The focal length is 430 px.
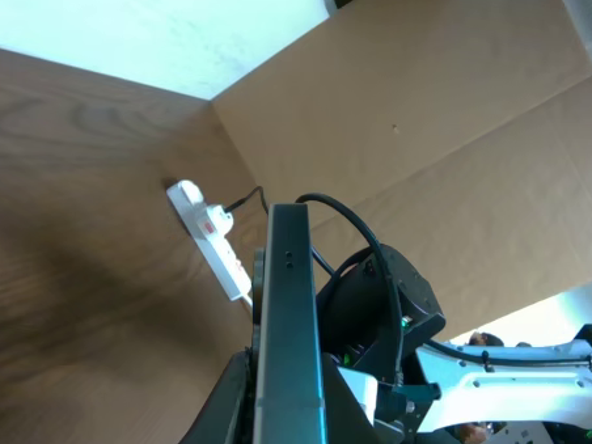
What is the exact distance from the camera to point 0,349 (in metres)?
0.327

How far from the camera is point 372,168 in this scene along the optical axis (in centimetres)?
101.4

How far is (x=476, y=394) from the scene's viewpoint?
33.0 cm

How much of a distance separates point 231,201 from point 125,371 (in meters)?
0.527

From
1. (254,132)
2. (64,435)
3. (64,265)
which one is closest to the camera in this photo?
(64,435)

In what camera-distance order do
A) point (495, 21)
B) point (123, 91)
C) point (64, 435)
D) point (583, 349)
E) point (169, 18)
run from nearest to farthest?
point (64, 435)
point (583, 349)
point (169, 18)
point (123, 91)
point (495, 21)

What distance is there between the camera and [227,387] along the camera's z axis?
0.250ft

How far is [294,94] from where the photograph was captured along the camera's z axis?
1041 millimetres

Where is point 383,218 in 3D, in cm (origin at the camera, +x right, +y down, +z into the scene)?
(20.8, -0.9, 102.0)

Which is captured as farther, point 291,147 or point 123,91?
point 291,147

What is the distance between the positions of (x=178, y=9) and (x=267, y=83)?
0.429 m

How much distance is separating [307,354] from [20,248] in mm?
406

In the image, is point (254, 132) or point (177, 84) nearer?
point (177, 84)

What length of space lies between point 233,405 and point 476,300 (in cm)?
102.3

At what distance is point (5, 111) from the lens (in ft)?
1.505

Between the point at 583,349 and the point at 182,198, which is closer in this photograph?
the point at 583,349

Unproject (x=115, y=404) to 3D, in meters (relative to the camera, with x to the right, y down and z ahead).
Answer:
(-0.170, 0.172, 0.397)

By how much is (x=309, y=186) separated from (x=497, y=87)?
1.546ft

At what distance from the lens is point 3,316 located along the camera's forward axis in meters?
0.342

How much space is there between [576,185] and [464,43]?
1.273 feet

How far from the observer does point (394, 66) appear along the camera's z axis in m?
0.972

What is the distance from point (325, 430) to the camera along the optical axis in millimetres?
63

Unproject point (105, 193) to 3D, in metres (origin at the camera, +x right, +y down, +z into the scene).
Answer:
(-0.244, -0.037, 0.543)
